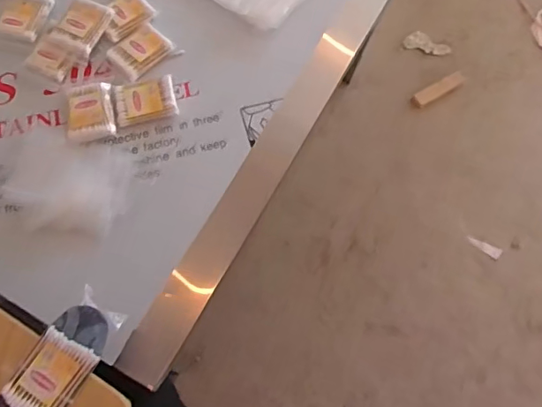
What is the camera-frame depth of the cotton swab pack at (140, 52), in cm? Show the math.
Edge pixels: (117, 68), (164, 35)
True span parallel to the image plane ≈ 7.5 cm
Apparent span = sqrt((164 - 117)^2 + (68 - 35)^2) = 57 px
Focal length ≈ 510 px
Distance = focal length * true span / apparent span = 510 * 7.5 / 57 = 67.1 cm
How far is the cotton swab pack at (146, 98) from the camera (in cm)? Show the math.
Edge pixels: (114, 108), (175, 94)
True span parallel to the image plane ≈ 7.9 cm
Apparent span = sqrt((175 - 114)^2 + (108 - 94)^2) = 63 px
Distance = focal length * true span / apparent span = 510 * 7.9 / 63 = 64.0 cm
